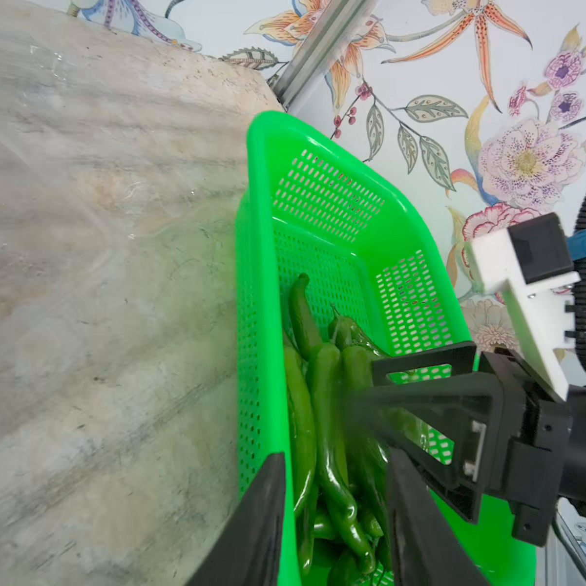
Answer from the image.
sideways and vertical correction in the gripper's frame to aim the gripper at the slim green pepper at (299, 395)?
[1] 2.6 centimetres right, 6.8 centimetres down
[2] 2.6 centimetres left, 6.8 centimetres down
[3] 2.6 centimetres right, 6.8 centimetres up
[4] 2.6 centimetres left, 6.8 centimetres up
2
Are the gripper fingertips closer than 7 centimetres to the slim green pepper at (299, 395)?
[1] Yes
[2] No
2
